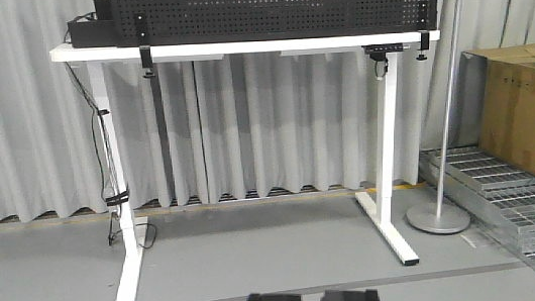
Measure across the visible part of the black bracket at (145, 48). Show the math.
Actual size ≈ 17.8 cm
Opposite edges: (139, 13), (150, 77)
Size in pixels = √((150 - 139)² + (77 - 13)²) = 65 px
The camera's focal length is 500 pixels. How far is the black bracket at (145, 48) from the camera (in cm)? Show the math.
Distance = focal length × actual size / size in pixels = 500 × 17.8 / 65 = 136.9 cm
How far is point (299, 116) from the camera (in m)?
2.358
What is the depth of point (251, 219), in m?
2.273
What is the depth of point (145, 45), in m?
1.436
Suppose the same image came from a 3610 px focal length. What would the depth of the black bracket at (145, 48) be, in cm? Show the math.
Distance = focal length × actual size / size in pixels = 3610 × 17.8 / 65 = 988.6 cm
